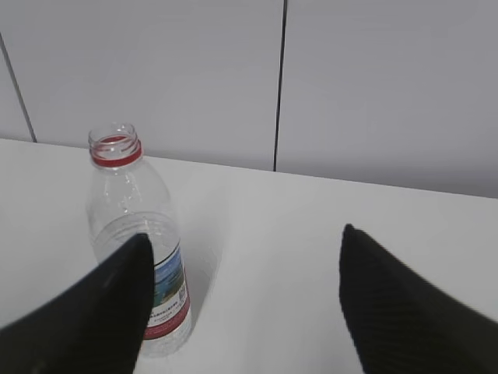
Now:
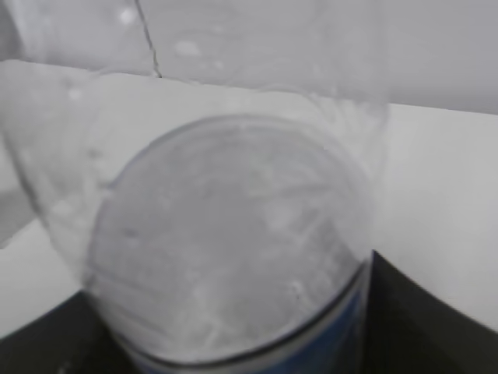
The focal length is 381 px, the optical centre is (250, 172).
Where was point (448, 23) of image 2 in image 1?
[230, 127]
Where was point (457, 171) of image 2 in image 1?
[236, 204]
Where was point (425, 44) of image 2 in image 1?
[220, 136]
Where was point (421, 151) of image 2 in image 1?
[220, 195]
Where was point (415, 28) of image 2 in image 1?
[215, 128]
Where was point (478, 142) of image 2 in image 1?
[246, 188]
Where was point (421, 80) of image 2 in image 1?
[221, 152]
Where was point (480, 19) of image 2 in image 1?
[244, 127]
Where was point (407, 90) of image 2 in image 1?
[215, 157]
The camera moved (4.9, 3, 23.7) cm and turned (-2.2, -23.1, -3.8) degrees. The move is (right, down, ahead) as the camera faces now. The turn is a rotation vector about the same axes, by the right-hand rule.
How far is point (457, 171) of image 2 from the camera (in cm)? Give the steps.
In image 1: (236, 204)
Lens distortion: small
Without the rotation = (236, 204) rotated by (2.2, 23.1, 3.8) degrees = (394, 195)
Parallax in x = 394 - 457 = -63 px
Pixels from centre = 394 - 250 = 144 px
Depth = (focal length * move right - pixels from centre * move ahead) / parallax = (381 * 4.9 - 144 * 23.7) / (-63) = (1866.9 - 3412.8) / (-63) = -1545.9 / (-63) = 24.5 cm
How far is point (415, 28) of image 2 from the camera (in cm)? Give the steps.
In image 1: (215, 128)
Lens distortion: small
Without the rotation = (215, 128) rotated by (2.2, 23.1, 3.8) degrees = (377, 113)
Parallax in y = 113 - 28 = 85 px
Pixels from centre = 113 - 172 = -59 px
Depth = (focal length * move down - pixels from centre * move ahead) / parallax = (381 * 3 - (-59) * 23.7) / 85 = (1143 - (-1398.3)) / 85 = 2541.3 / 85 = 29.9 cm
